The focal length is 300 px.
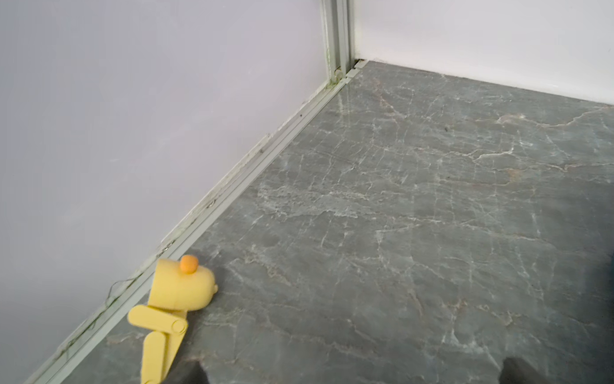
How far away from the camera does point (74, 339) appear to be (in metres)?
0.241

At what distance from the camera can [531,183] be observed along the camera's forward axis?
24.3 cm

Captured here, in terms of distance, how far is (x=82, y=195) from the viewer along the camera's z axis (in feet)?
0.796

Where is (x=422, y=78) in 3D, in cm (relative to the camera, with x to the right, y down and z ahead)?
(15.7, -14.2, 39.2)

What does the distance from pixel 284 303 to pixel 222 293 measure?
48 mm

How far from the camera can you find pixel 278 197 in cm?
28.3

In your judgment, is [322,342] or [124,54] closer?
[322,342]

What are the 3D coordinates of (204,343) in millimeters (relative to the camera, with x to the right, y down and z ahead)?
(-65, 93, 202)

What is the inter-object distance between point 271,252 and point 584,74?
0.412 m

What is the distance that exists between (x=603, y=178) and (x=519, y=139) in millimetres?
78

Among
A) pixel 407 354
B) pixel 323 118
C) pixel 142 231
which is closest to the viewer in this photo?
pixel 407 354

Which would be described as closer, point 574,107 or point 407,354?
point 407,354

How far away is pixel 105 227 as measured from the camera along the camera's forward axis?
10.30 inches

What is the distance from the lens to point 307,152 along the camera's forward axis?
322 mm

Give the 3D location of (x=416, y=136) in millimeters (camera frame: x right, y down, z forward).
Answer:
(119, -55, 312)

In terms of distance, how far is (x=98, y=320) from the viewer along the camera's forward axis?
10.33 inches

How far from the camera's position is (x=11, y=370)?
0.723 ft

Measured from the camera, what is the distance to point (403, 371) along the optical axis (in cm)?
16.7

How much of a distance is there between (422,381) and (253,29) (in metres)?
0.339

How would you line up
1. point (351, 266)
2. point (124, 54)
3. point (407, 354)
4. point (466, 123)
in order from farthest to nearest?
point (466, 123)
point (124, 54)
point (351, 266)
point (407, 354)

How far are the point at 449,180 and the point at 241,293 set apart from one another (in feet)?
0.650

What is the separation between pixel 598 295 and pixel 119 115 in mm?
358

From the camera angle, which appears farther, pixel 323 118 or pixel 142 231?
pixel 323 118
